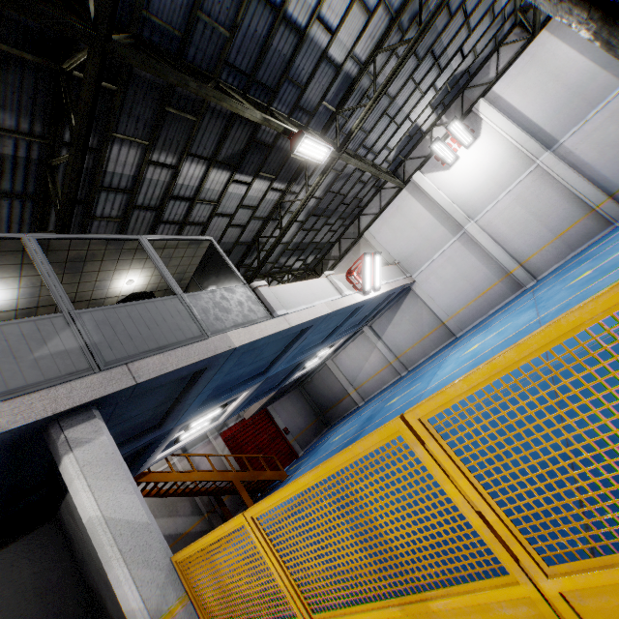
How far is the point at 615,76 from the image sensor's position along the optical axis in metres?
12.0

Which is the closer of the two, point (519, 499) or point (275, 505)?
point (275, 505)

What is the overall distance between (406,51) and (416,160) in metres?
7.93

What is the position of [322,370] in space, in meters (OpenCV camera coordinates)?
(0.96, 4.50, 22.69)

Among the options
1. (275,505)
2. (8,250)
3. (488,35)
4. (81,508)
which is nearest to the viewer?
(275,505)

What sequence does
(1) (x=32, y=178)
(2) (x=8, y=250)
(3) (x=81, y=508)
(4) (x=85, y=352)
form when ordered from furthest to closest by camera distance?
1. (1) (x=32, y=178)
2. (2) (x=8, y=250)
3. (4) (x=85, y=352)
4. (3) (x=81, y=508)

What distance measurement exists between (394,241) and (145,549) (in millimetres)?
17157

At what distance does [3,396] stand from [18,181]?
5156 mm

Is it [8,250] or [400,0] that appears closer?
[8,250]

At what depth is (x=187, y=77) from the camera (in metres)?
6.00

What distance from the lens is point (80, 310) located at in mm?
5109

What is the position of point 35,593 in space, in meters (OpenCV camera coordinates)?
(-4.86, 5.03, 5.49)

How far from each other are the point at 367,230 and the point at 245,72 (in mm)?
12175

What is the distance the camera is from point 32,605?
538 cm

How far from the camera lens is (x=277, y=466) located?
61.7ft

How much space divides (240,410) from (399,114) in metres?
15.0

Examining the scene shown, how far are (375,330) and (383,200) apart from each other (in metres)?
7.85

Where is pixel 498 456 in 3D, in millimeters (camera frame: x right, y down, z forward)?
(2340, 1825, 3830)

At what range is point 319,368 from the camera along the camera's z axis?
2258 centimetres

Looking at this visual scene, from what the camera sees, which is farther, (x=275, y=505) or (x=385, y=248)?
(x=385, y=248)

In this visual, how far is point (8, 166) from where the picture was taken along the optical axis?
6.19 meters

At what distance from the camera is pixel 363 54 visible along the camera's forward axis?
956 cm

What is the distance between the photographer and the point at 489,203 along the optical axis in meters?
15.0
